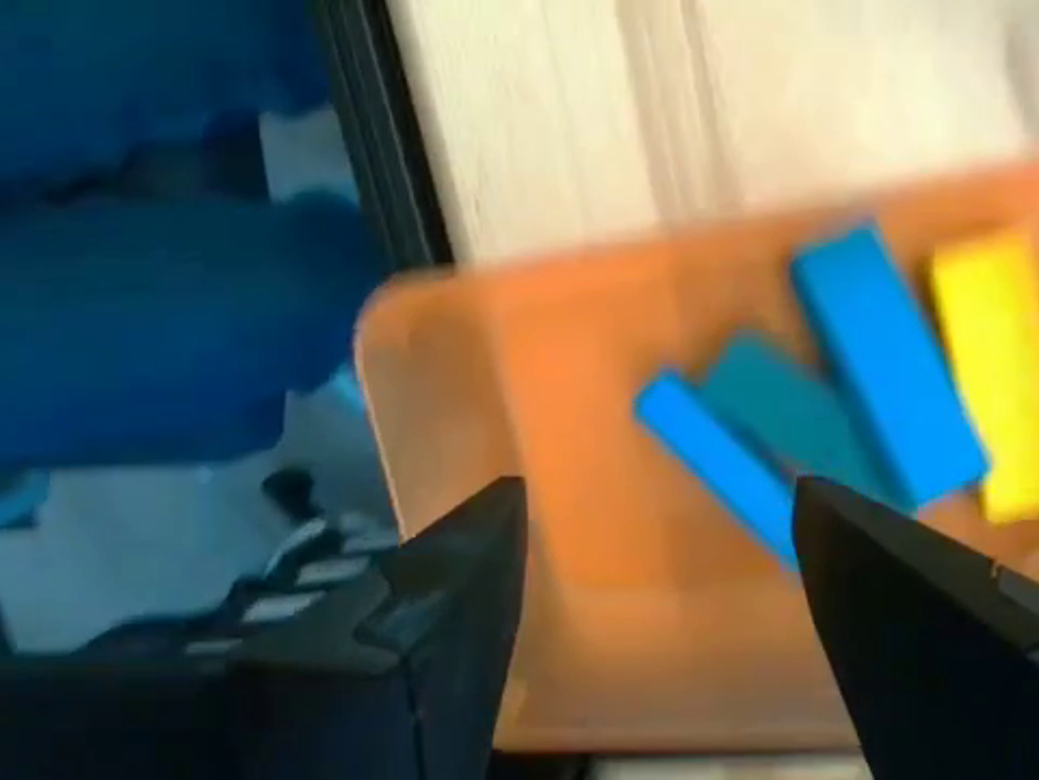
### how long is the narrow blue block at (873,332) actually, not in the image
0.073 m

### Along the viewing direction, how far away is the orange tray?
0.249 m

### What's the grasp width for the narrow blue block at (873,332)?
0.024 m

